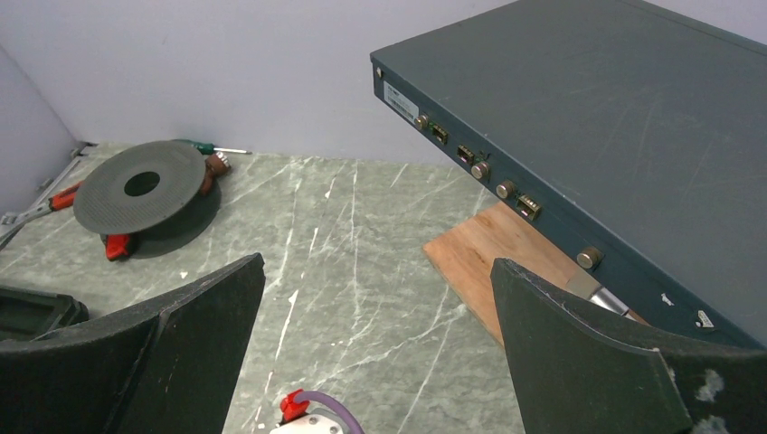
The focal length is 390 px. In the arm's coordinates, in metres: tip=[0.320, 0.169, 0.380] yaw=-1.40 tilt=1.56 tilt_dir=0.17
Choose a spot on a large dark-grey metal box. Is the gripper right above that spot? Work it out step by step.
Large dark-grey metal box: pixel (587, 118)
Spot straight below the gripper: (386, 319)
Error right in the picture ≈ 0.143 m
Error up in the picture ≈ 0.150 m
Picture right, in the arm's axes = (cos(yaw), sin(yaw)) = (cos(-1.40), sin(-1.40)) = (0.170, -0.985)
Picture up, in the arm's axes = (-sin(yaw), cos(yaw)) = (0.985, 0.170)
Move = error right * picture right + error up * picture up = 0.143 * (0.170, -0.985) + 0.150 * (0.985, 0.170) = (0.172, -0.115) m
New position = tip + move = (0.320, 0.169) + (0.172, -0.115) = (0.492, 0.054) m
Distance to move = sqrt(0.172^2 + (-0.115)^2) = 0.207 m
Lined up (within 0.02 m)? 0.207 >= 0.02, so no
